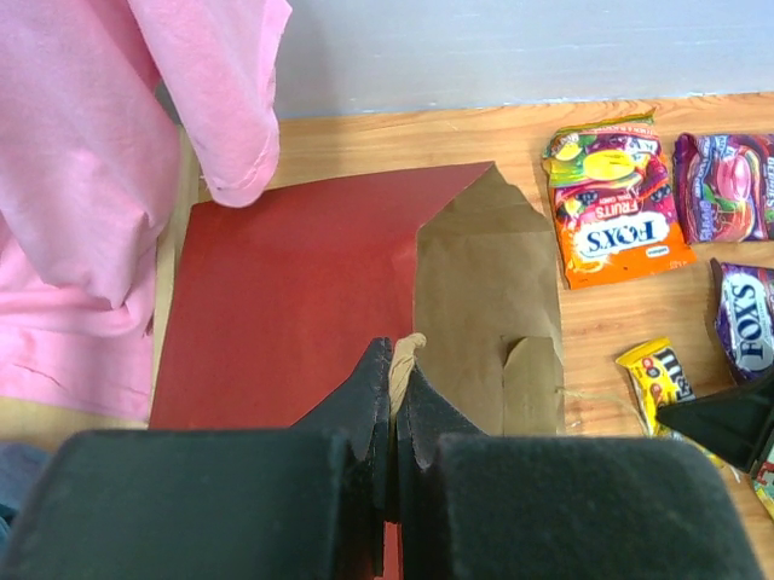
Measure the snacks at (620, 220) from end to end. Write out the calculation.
Physical size ≈ 16.4 cm
Edge pixels: (600, 123), (632, 277)
Size in pixels = √((632 − 600)² + (277 − 123)²) = 157 px
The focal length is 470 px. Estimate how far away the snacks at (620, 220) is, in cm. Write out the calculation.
Depth = focal length × physical size ÷ size in pixels = 470 × 16.4 ÷ 157 = 49.1 cm
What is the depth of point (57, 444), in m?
0.419
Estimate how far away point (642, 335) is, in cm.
47.6
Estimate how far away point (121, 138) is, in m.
0.270
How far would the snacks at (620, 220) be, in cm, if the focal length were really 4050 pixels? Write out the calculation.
Depth = focal length × physical size ÷ size in pixels = 4050 × 16.4 ÷ 157 = 423.1 cm
